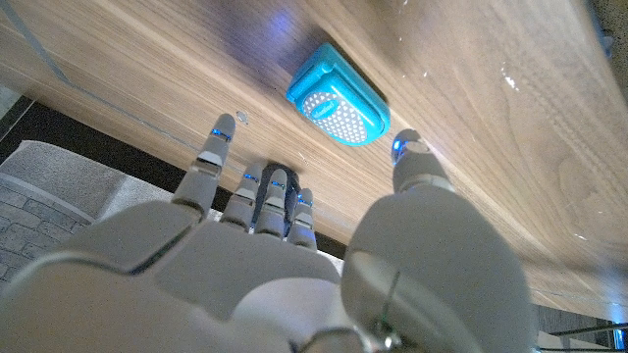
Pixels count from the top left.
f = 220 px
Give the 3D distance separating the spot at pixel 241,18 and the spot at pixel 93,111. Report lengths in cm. Roughly 48.8 centimeters
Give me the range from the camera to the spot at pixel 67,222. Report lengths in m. Roughly 0.490 meters
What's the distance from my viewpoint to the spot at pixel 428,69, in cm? Roughly 15.1 centimeters
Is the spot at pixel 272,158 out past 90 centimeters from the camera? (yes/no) No
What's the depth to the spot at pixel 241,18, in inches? Roughly 6.4 inches
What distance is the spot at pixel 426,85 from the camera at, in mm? Roughly 162 millimeters
